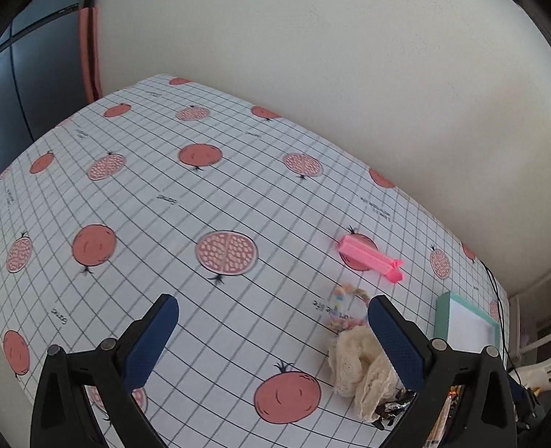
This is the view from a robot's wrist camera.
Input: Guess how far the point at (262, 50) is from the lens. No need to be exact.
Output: 17 inches
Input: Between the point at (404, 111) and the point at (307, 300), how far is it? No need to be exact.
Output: 16 inches
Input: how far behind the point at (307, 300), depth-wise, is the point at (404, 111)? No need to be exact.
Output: 5 inches
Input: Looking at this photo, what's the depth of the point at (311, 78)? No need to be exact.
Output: 17 inches
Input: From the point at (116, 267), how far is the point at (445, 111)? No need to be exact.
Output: 24 inches
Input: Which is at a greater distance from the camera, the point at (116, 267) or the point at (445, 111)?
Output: the point at (445, 111)
